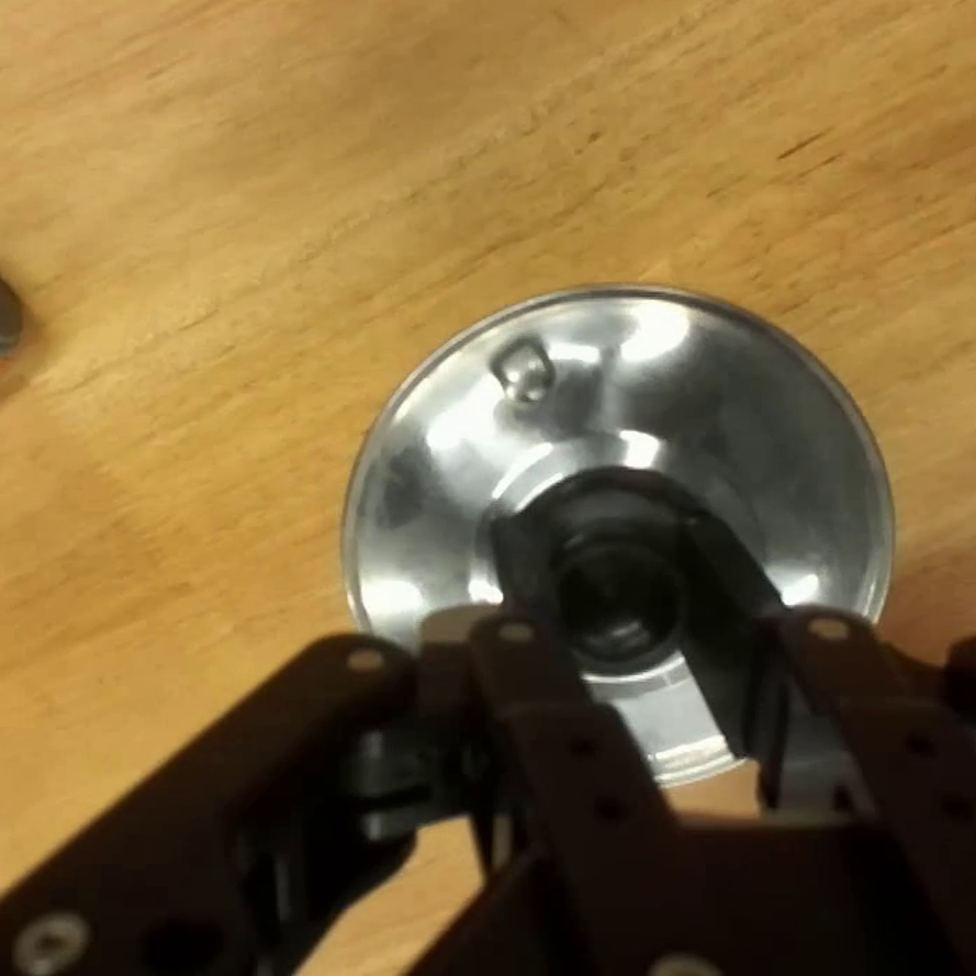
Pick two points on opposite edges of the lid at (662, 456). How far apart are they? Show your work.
True size ≈ 8.5 cm
Endpoints: (352, 475), (874, 444)
Size in pixels = √((874 − 352)² + (475 − 444)²) = 523 px
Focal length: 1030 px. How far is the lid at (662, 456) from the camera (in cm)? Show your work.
Distance = focal length × true size / size in pixels = 1030 × 8.5 / 523 = 16.7 cm
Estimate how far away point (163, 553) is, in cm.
29.0
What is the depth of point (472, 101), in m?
0.238
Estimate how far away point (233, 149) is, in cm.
24.6
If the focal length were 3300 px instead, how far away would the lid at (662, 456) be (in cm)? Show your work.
Distance = focal length × true size / size in pixels = 3300 × 8.5 / 523 = 53.6 cm
